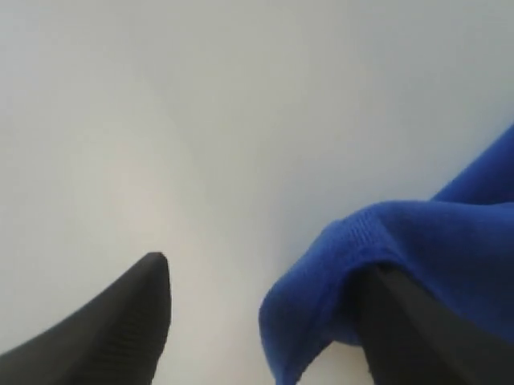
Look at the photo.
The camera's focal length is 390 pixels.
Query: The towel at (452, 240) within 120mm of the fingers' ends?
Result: Yes
